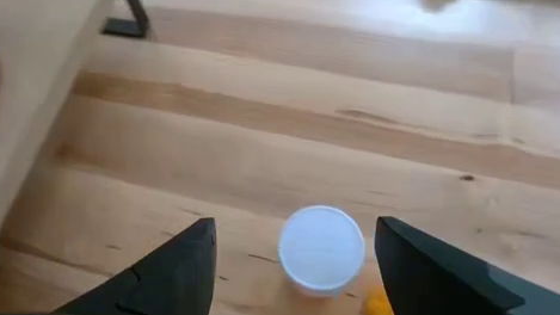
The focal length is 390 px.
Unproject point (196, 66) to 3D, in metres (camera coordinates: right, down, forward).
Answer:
(-0.047, -0.051, 0.217)

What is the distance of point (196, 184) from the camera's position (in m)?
0.187

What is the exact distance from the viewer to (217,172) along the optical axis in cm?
18.9

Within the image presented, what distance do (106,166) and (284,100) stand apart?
98 millimetres

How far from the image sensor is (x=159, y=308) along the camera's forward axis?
0.200ft

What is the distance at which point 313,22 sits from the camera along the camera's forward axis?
0.743 ft

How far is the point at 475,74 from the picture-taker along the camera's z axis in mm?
206

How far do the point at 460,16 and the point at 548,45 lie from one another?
4.8cm

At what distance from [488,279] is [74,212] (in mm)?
179

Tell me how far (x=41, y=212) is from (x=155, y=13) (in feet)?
0.437

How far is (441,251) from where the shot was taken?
0.081 metres

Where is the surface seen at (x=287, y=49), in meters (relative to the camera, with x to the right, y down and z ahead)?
(0.004, -0.061, 0.219)

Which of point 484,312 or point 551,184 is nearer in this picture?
point 484,312

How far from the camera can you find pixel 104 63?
0.724 feet

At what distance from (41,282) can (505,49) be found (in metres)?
0.261

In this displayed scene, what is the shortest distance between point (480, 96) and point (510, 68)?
25 mm

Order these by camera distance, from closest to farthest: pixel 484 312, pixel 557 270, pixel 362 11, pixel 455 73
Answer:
pixel 484 312, pixel 557 270, pixel 455 73, pixel 362 11

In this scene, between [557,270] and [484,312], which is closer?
[484,312]

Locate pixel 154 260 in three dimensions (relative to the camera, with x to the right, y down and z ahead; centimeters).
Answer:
(-2.5, 2.0, 7.5)

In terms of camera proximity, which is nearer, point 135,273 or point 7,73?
point 135,273

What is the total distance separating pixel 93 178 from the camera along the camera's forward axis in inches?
7.49

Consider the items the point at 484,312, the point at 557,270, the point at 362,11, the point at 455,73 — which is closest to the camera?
the point at 484,312

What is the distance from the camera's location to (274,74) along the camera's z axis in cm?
21.2
